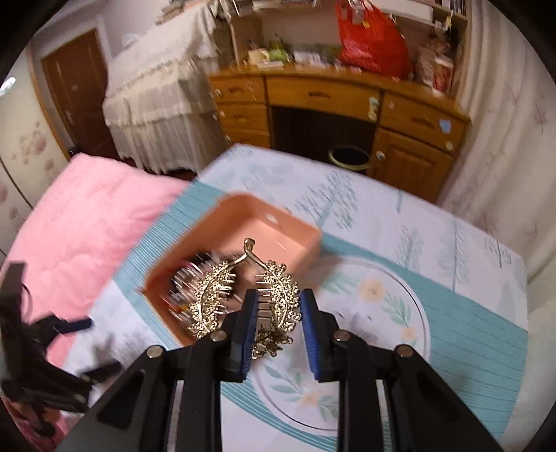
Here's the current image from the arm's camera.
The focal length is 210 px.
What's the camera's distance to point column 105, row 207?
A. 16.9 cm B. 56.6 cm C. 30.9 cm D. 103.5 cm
B.
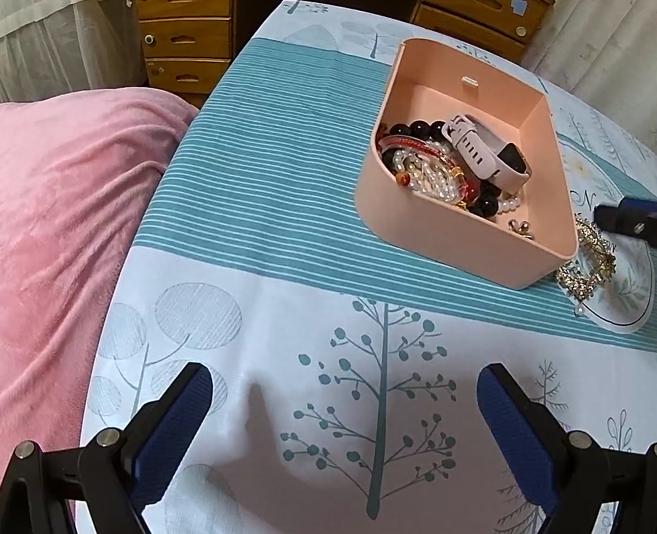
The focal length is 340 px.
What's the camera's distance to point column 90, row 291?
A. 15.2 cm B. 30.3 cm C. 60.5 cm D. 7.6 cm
B.
